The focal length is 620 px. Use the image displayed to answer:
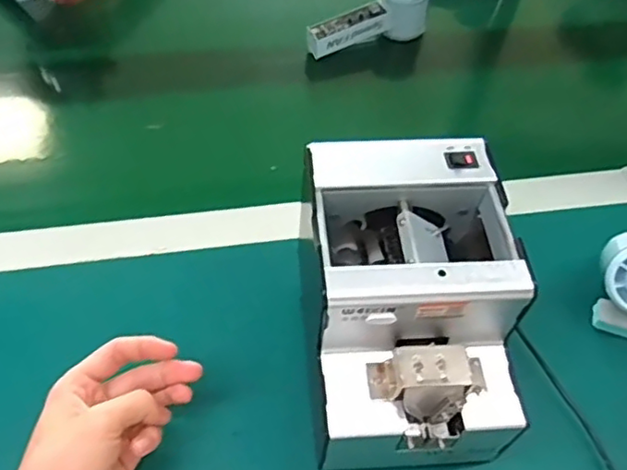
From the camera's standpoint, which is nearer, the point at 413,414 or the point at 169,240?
the point at 413,414

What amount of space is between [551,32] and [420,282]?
1465mm

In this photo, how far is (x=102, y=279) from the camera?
1.717 feet

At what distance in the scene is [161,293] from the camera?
516 mm

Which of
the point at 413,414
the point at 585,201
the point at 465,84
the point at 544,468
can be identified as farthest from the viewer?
the point at 465,84

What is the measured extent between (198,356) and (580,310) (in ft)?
1.026

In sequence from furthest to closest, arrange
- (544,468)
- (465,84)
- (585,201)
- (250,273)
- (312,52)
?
(465,84), (312,52), (585,201), (250,273), (544,468)

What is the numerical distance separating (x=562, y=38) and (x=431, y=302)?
145.3cm

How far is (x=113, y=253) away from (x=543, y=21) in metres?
1.412

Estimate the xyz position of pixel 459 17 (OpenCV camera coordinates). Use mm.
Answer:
(199, -299, 838)

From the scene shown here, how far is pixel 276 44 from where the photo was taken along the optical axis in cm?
72.9

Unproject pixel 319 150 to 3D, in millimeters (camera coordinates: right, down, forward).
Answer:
(4, -58, 413)

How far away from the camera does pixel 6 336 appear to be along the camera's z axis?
0.498 metres

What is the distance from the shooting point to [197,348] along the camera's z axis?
1.585 ft

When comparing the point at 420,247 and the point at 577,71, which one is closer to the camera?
the point at 420,247

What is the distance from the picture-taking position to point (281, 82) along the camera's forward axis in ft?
2.456

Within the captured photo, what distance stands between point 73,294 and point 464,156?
33.6 centimetres

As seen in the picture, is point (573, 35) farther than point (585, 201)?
Yes

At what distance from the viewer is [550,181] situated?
62.7 centimetres

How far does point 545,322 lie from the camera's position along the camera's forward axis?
0.498 metres

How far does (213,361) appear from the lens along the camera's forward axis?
0.476 metres

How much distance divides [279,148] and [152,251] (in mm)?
309

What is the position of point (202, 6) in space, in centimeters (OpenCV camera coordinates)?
(-14.6, -30.0, 79.3)
